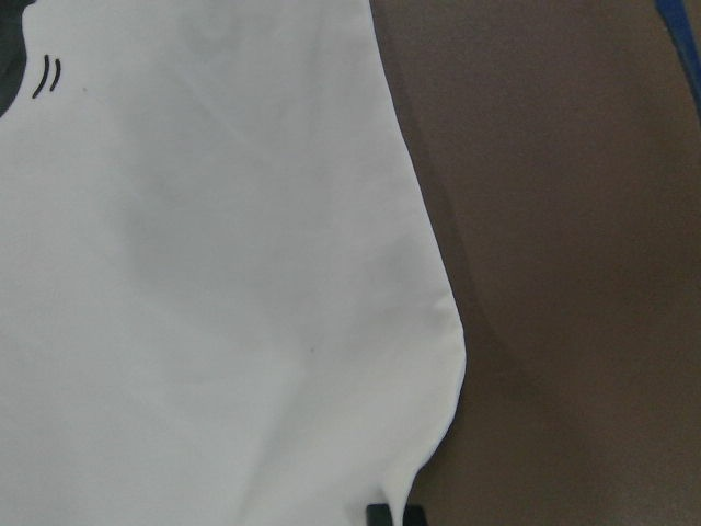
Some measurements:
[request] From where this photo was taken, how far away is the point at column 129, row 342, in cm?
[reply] 22.7 centimeters
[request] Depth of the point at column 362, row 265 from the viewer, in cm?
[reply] 21.2 centimeters
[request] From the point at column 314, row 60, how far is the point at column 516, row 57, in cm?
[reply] 8.4 centimeters
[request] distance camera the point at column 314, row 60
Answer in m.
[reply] 0.218 meters
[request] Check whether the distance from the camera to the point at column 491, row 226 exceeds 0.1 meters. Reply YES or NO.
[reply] YES
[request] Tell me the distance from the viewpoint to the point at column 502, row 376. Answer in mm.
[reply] 205 millimeters
